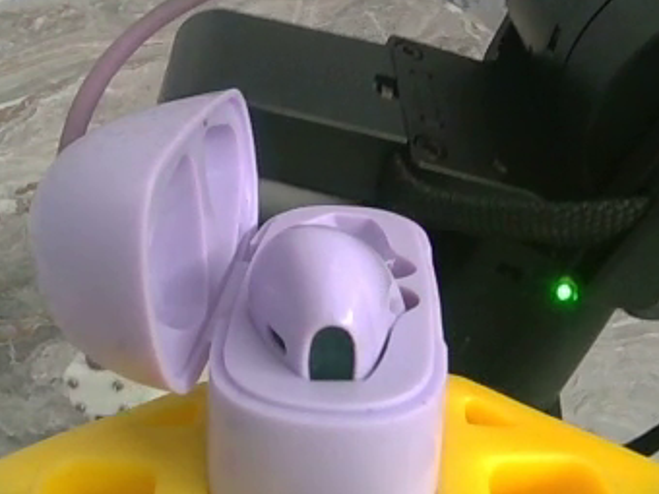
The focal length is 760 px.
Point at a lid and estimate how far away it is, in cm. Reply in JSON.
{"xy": [144, 206], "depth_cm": 6.2}
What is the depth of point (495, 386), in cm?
18.7
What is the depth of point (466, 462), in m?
0.067
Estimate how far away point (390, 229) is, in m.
0.080
